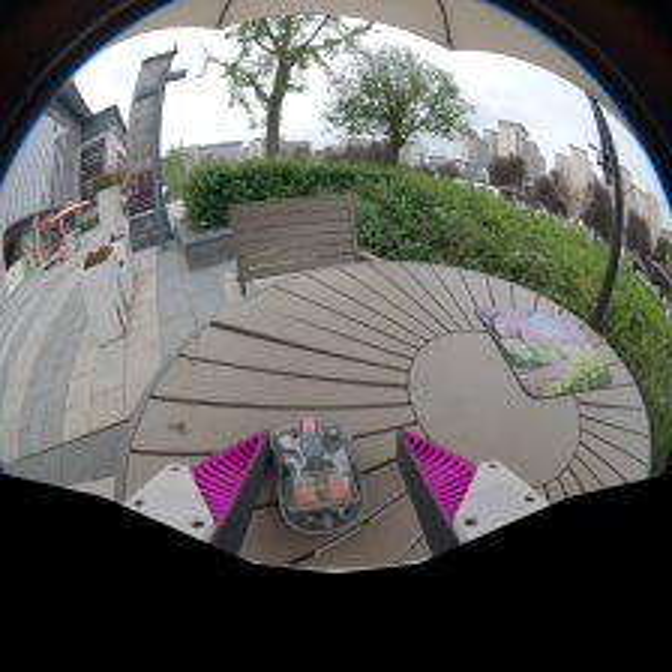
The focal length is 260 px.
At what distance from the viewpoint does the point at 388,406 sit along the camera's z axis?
24.9 centimetres

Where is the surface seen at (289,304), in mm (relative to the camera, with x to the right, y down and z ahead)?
(-74, -48, 411)

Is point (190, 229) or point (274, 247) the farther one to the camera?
point (190, 229)

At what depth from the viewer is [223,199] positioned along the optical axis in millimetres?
2702

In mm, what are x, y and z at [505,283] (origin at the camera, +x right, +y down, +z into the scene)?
(417, -127, 541)

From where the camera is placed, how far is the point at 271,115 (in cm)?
340.9

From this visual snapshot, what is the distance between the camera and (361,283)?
1.583 feet

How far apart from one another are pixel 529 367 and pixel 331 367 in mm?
272

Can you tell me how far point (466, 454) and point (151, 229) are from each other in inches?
207.52

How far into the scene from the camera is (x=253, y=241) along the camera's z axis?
892mm

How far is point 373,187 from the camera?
2.802 meters

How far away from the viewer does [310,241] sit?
38.21 inches

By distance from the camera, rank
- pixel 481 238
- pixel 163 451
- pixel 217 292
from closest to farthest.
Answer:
pixel 163 451, pixel 481 238, pixel 217 292

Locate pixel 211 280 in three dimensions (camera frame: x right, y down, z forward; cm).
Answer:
(-127.9, -55.8, 243.7)

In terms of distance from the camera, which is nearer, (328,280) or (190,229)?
(328,280)

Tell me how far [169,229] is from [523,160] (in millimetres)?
6994

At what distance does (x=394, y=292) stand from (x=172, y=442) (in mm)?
406

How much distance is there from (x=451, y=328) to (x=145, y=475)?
0.424 m

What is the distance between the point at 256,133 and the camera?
3.930 metres

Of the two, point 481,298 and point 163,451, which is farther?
point 481,298

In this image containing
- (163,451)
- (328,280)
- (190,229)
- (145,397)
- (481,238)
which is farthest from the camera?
(190,229)

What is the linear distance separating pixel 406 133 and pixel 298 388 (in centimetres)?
662.4

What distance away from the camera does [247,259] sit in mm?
899
